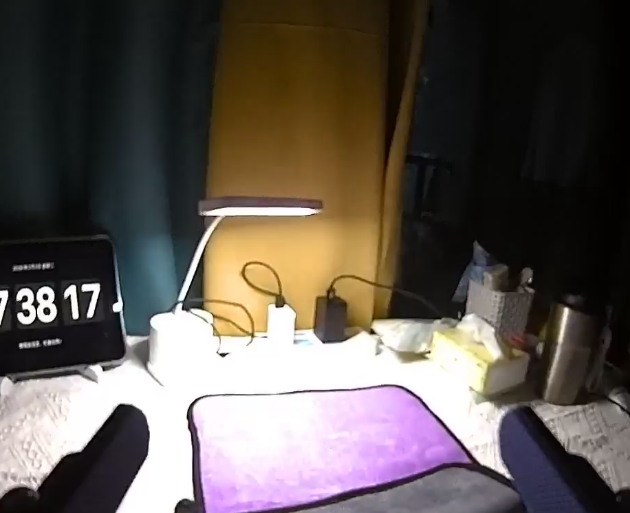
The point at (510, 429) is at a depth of 3.7in.
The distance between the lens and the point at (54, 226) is 21.5in.
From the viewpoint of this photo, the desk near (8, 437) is 13.5in away.
